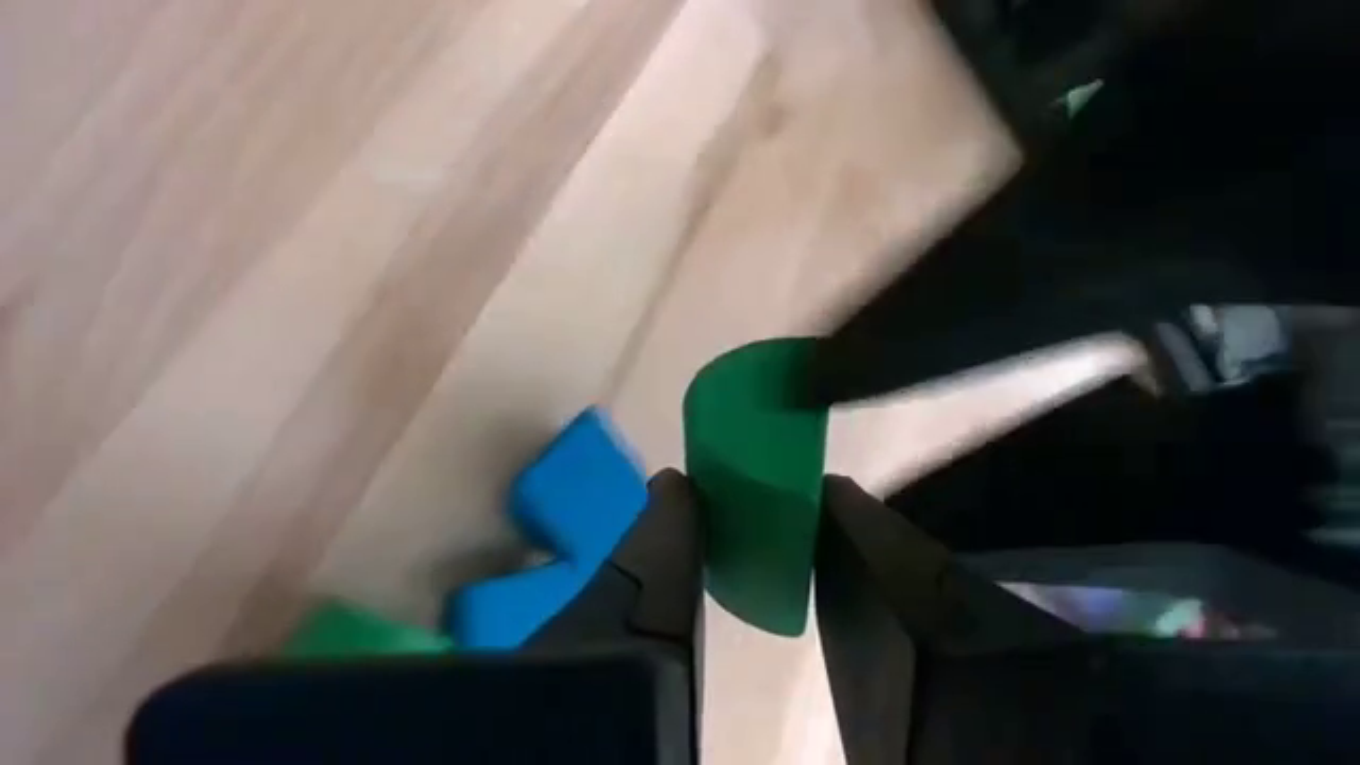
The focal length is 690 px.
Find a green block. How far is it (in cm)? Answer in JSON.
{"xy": [753, 434], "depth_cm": 10.2}
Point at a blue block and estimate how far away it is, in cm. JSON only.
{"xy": [579, 491], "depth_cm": 17.0}
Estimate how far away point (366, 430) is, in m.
0.16
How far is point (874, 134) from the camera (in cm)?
30.9
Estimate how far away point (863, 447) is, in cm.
27.6
